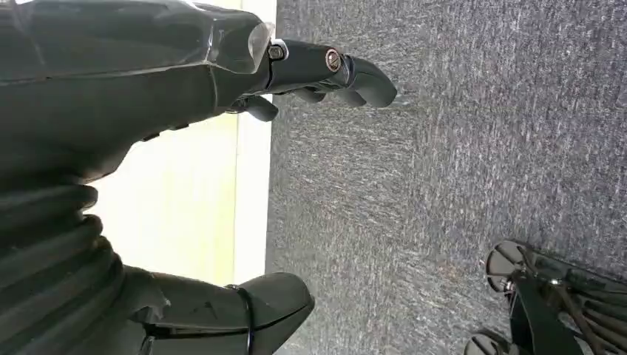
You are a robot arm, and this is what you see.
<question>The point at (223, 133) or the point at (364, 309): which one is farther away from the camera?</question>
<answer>Looks like the point at (223, 133).</answer>
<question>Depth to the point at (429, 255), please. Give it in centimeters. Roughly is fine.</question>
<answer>Maybe 82 centimetres.</answer>
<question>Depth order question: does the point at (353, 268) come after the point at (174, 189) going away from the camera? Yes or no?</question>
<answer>No.</answer>
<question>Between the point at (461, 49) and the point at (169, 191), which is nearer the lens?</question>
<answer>The point at (461, 49) is the nearer one.</answer>
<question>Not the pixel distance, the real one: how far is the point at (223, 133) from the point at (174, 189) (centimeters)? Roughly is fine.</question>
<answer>It's about 32 centimetres.</answer>
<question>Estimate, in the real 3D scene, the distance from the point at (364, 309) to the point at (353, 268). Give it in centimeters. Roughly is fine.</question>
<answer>Best guess: 13 centimetres.</answer>
